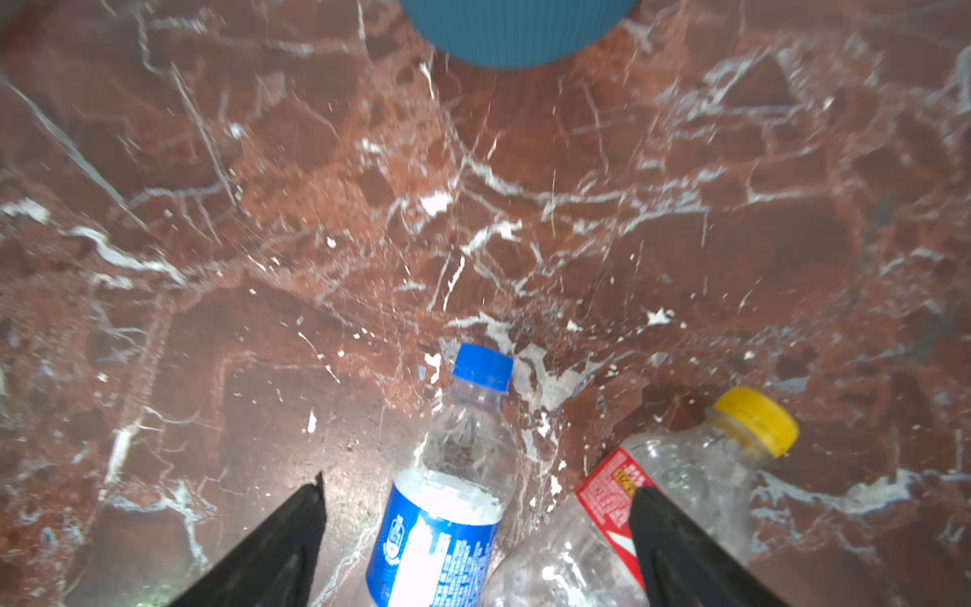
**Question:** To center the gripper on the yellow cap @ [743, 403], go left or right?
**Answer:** Right

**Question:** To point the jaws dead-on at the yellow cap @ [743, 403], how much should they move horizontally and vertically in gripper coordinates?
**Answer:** Right by 12.7 centimetres and down by 2.1 centimetres

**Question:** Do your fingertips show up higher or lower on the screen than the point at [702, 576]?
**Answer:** Higher

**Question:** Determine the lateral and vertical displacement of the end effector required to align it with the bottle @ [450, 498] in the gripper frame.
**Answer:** Left by 0.9 centimetres and down by 5.5 centimetres

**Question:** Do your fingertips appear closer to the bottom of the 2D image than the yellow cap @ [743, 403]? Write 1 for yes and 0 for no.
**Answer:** 1

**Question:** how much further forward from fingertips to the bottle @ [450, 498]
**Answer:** Approximately 4.0 centimetres

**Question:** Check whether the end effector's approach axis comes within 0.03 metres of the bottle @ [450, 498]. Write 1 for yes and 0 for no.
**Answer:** 0

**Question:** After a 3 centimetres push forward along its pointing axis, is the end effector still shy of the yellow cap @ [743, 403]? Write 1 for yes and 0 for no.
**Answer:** 1

